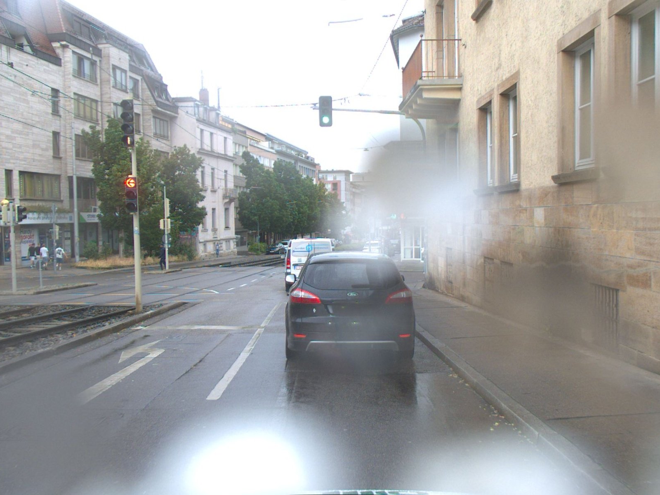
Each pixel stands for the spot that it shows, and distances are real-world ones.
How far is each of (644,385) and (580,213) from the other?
3.31 meters

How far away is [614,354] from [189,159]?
5816 centimetres

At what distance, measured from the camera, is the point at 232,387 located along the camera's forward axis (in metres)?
7.47

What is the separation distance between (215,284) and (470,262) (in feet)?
54.2

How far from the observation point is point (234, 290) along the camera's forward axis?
26.0 meters

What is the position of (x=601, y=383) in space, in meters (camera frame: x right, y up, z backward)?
(2.76, -1.32, -6.74)

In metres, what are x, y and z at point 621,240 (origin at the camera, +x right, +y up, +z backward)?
(3.55, 0.08, -8.07)

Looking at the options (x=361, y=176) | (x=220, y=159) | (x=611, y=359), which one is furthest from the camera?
(x=220, y=159)

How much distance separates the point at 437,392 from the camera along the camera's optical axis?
322 inches

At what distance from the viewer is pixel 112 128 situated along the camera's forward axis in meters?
52.6

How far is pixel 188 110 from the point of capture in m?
72.1

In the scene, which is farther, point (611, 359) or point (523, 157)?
point (523, 157)

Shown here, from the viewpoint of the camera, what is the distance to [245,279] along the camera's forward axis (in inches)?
1312

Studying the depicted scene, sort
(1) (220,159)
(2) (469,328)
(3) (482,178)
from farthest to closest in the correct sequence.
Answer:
(1) (220,159)
(3) (482,178)
(2) (469,328)

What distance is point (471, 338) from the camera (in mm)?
10521

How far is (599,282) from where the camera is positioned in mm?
8758

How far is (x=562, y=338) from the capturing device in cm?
982

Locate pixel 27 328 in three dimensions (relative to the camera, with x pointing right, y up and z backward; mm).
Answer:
(-6916, -1768, -15361)

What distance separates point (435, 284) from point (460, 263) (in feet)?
13.9

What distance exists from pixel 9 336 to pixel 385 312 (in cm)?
968

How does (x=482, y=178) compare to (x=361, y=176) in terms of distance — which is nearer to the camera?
(x=482, y=178)

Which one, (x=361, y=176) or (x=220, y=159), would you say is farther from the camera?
(x=220, y=159)

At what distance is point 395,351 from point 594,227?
3.14 metres
